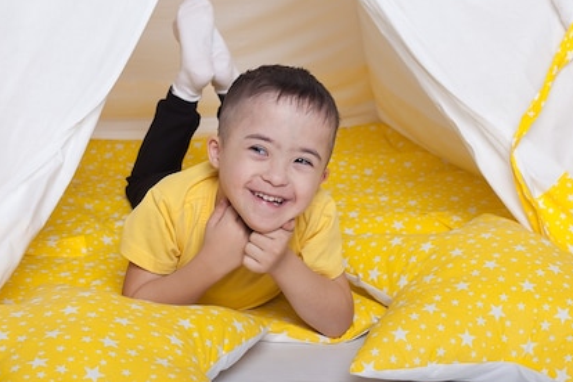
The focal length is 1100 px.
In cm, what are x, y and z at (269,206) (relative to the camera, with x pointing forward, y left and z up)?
(149, 2, -2)

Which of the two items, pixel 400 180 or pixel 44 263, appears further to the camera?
pixel 400 180

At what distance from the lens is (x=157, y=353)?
1.35 m

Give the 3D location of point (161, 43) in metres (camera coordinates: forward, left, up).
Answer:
(2.58, 0.30, 0.35)

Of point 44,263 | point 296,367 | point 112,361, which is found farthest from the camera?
point 44,263

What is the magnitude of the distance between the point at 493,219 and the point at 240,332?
0.50 metres

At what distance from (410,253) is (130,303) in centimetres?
48

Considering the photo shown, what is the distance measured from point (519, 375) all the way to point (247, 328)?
1.24ft

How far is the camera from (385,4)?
1737mm

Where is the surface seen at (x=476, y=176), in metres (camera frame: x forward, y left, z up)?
(2.31, -0.40, 0.03)

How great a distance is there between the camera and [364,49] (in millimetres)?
2546

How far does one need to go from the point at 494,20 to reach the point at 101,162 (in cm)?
100

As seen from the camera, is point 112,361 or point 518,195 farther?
point 518,195

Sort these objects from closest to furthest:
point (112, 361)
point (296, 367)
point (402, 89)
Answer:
point (112, 361)
point (296, 367)
point (402, 89)

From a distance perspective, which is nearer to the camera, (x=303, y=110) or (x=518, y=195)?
(x=303, y=110)

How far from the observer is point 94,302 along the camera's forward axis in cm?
143

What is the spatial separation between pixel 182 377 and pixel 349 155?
120 centimetres

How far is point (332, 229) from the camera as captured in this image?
164 cm

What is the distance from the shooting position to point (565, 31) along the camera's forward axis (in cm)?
180

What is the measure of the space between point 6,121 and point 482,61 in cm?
76

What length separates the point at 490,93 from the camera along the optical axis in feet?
5.88

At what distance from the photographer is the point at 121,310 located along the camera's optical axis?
1.43 meters

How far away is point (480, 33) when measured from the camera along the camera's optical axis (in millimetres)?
1785
